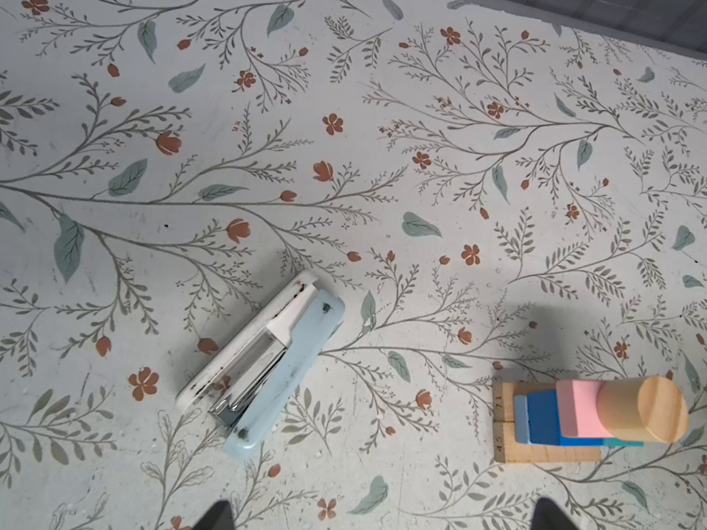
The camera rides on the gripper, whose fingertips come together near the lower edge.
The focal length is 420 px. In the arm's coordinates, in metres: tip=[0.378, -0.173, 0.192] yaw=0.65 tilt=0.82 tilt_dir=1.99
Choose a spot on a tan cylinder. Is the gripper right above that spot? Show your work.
Tan cylinder: at (640, 404)
Spot straight below the gripper: (307, 470)
Offset right in the picture ~ 0.152 m
Offset up in the picture ~ 0.031 m
Picture right, in the arm's axes = (cos(yaw), sin(yaw)) = (cos(0.65), sin(0.65)) = (0.796, 0.605)
Picture up, in the arm's axes = (-sin(yaw), cos(yaw)) = (-0.605, 0.796)
Move = offset right * picture right + offset up * picture up = 0.152 * (0.796, 0.605) + 0.031 * (-0.605, 0.796) = (0.102, 0.117) m
New position = tip + move = (0.378, -0.173) + (0.102, 0.117) = (0.480, -0.056) m
Distance to move = sqrt(0.102**2 + 0.117**2) = 0.155 m
Lined up (within 0.02 m)? 0.155 >= 0.02, so no
